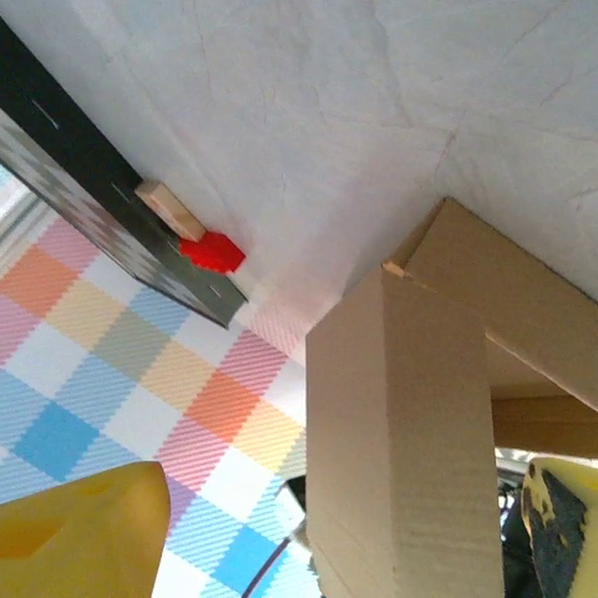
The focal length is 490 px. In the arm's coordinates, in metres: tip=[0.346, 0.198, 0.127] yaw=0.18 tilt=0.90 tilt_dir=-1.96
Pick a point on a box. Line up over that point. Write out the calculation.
Box: pixel (461, 351)
Spot straight below the gripper: (584, 93)
Gap right in the image ≈ 0.009 m, after correcting for the viewing angle (in raw pixels, the point is left of the landing spot)
Gap up in the image ≈ -0.079 m
Image right, in the arm's axes = (cos(yaw), sin(yaw)) = (cos(0.18), sin(0.18)) = (0.984, 0.179)
Image up, in the arm's axes = (-sin(yaw), cos(yaw)) = (-0.179, 0.984)
Move = gap right × image right + gap up × image up = 0.009 × (0.984, 0.179) + (-0.079) × (-0.179, 0.984) = (0.023, -0.076) m
New position = tip + move = (0.346, 0.198) + (0.023, -0.076) = (0.369, 0.122) m
Distance to move = √(0.023² + (-0.076)²) = 0.079 m
Lined up before moving (within 0.02 m)? 0.079 ≥ 0.02, so no
